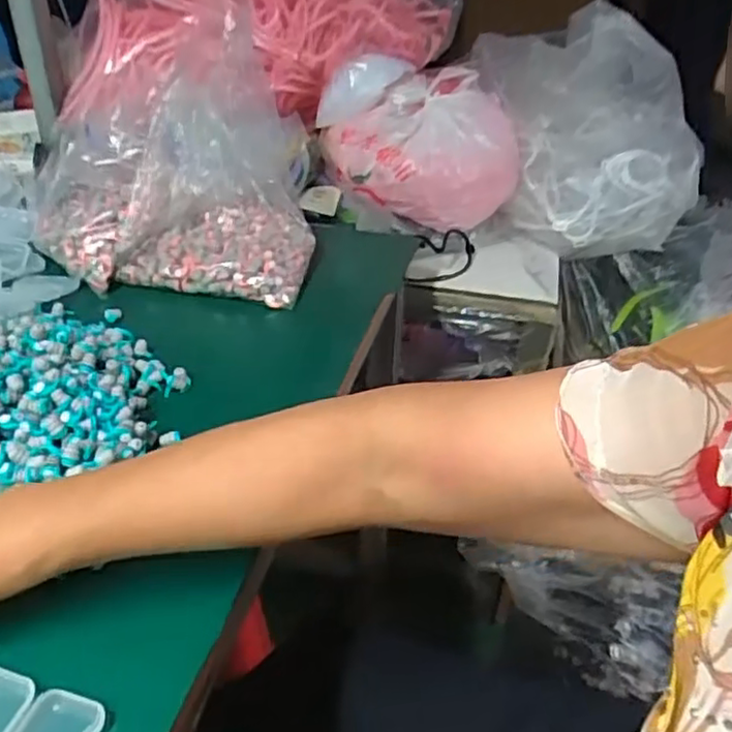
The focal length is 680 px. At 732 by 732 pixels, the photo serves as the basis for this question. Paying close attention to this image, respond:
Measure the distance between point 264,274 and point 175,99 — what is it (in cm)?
20.0

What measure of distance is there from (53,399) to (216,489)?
0.19m

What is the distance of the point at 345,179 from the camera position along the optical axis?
886 millimetres

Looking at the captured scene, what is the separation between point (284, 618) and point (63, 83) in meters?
0.73

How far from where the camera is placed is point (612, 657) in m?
0.82

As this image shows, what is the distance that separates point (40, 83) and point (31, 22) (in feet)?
0.26

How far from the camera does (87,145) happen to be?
73.1 cm

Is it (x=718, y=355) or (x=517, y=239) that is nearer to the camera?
(x=718, y=355)

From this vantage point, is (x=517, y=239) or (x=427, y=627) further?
(x=517, y=239)

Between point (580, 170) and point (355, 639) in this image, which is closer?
point (355, 639)

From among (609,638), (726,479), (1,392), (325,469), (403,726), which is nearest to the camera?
(726,479)

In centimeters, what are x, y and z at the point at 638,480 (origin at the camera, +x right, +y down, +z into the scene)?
(11.2, 4.7, 28.0)

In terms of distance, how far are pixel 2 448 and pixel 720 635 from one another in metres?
0.43

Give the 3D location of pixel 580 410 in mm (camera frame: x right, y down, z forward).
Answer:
(92, 19, 295)

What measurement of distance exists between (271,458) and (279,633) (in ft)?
1.45

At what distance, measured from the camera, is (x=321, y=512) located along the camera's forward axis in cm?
35.7

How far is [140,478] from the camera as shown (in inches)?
13.84

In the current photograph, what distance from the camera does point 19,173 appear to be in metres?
0.83

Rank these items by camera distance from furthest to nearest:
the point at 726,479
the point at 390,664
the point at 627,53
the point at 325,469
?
1. the point at 627,53
2. the point at 390,664
3. the point at 325,469
4. the point at 726,479

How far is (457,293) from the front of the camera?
0.88 m

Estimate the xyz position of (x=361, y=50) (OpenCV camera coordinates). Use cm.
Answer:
(-0.6, -42.8, 92.7)

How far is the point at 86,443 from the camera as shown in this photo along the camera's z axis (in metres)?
0.45

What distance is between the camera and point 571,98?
0.96m
